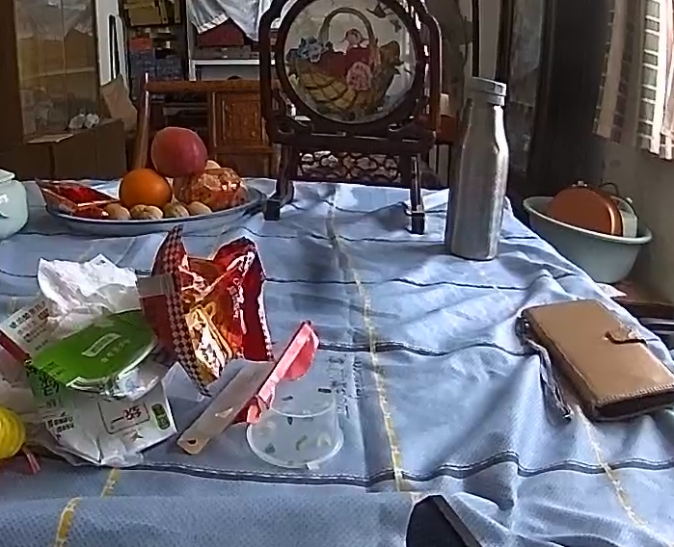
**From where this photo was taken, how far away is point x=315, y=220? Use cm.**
82.0

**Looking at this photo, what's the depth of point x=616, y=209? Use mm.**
1482

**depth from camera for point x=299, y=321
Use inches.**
19.5

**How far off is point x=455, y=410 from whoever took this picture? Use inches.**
14.9

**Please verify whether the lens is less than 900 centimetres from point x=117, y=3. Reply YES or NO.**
YES

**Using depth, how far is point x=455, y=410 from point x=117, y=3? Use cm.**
557.5

